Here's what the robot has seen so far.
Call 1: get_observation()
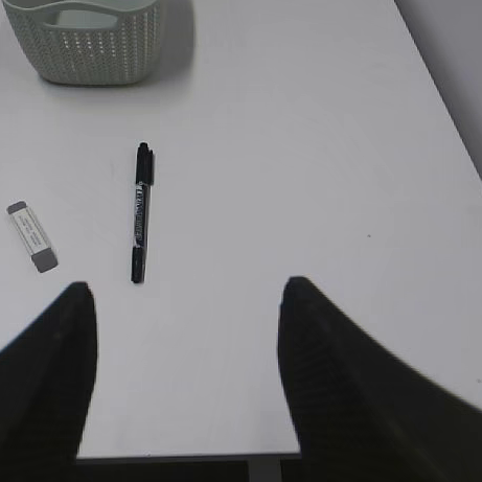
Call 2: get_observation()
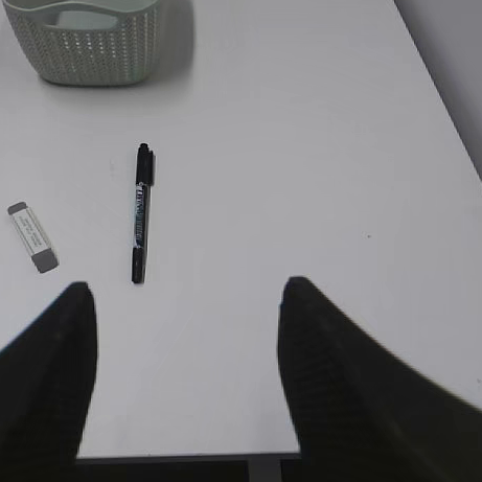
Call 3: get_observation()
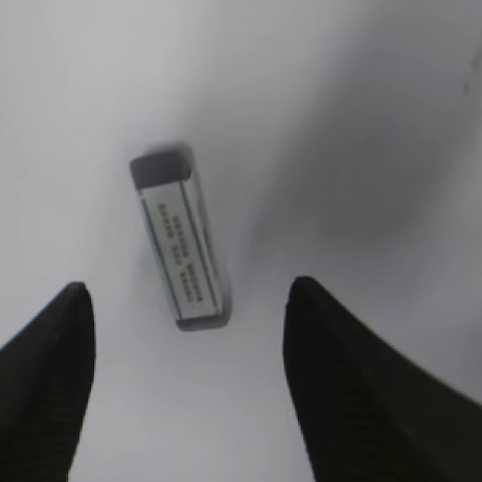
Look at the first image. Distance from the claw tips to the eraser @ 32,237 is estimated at 293 mm.
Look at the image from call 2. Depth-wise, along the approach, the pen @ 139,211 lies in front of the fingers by 272 mm.
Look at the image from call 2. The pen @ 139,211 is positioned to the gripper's left.
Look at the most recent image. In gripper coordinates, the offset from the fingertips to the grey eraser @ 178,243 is 3 mm left, 5 mm up and 29 mm forward.
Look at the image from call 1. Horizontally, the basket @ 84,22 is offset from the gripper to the left.
